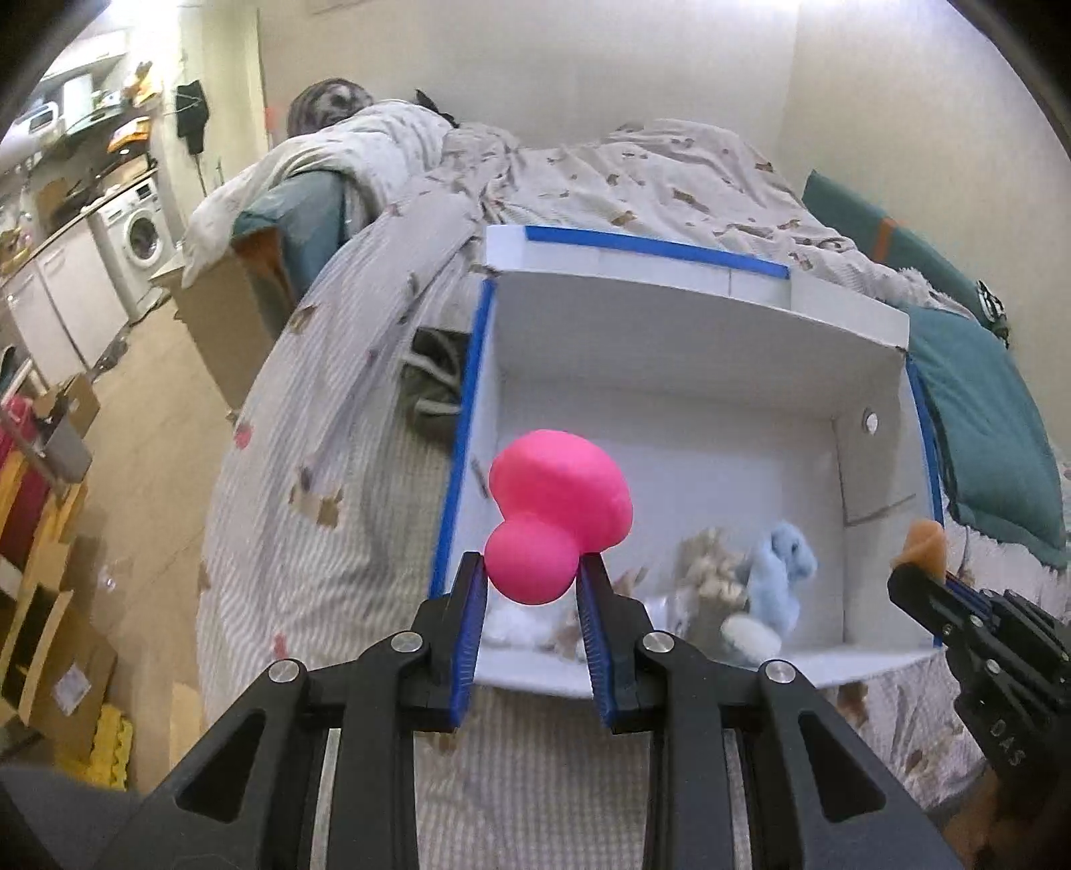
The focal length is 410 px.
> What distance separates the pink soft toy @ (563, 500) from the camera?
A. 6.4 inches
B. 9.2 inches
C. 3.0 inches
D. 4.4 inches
D
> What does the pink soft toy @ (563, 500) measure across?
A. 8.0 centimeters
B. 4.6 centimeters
B
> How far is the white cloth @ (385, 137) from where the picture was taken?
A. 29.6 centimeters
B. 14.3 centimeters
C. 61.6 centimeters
C
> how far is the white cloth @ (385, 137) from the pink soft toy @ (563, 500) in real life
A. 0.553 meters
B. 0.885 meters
B
